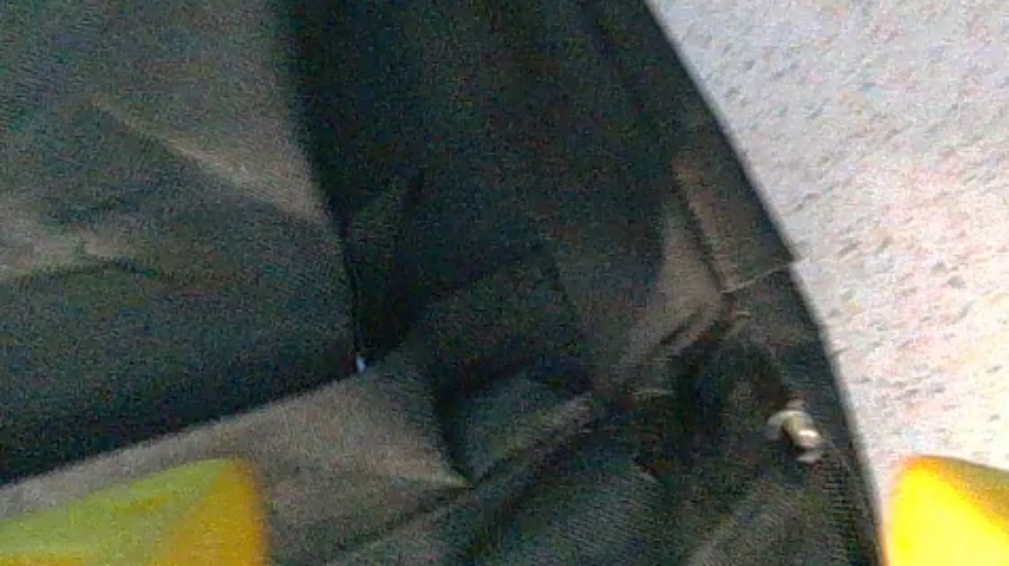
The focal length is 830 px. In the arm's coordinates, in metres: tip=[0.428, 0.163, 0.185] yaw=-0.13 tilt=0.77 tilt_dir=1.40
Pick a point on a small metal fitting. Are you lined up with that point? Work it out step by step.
Small metal fitting: at (798, 425)
Spot straight below the gripper: (558, 481)
Offset right in the picture: about 0.057 m
Offset up in the picture: about 0.012 m
Picture right, in the arm's axes = (cos(yaw), sin(yaw)) = (cos(-0.13), sin(-0.13)) = (0.992, -0.130)
Picture up, in the arm's axes = (-sin(yaw), cos(yaw)) = (0.130, 0.992)
Move = offset right * picture right + offset up * picture up = 0.057 * (0.992, -0.130) + 0.012 * (0.130, 0.992) = (0.058, 0.004) m
Goal = tip + move = (0.428, 0.163) + (0.058, 0.004) = (0.486, 0.167) m
Length of the move = sqrt(0.058^2 + 0.004^2) = 0.058 m
Lined up (within 0.02 m)? 0.058 >= 0.02, so no
